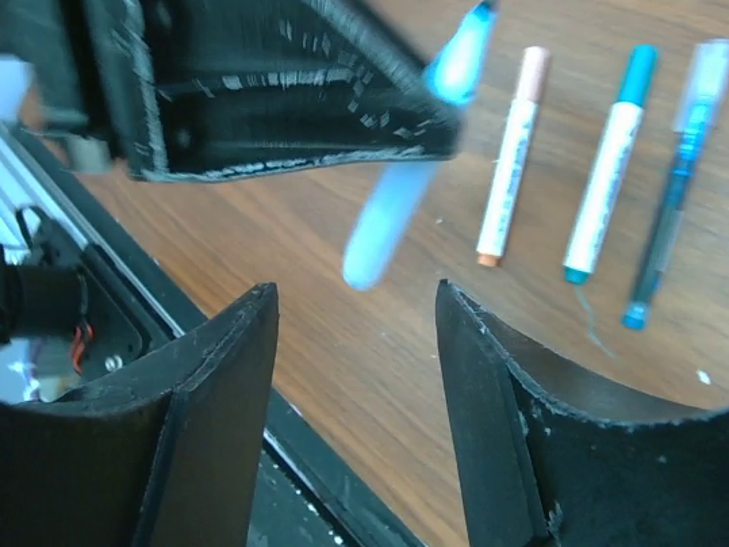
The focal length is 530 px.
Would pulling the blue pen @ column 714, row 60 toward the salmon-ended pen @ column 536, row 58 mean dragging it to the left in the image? Yes.
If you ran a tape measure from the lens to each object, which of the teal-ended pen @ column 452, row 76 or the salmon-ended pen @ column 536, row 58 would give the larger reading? The salmon-ended pen.
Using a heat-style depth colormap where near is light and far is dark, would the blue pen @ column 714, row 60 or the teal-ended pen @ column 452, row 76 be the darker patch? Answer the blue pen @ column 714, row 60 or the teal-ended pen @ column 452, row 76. The blue pen.
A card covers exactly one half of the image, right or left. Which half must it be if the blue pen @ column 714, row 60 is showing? Left.
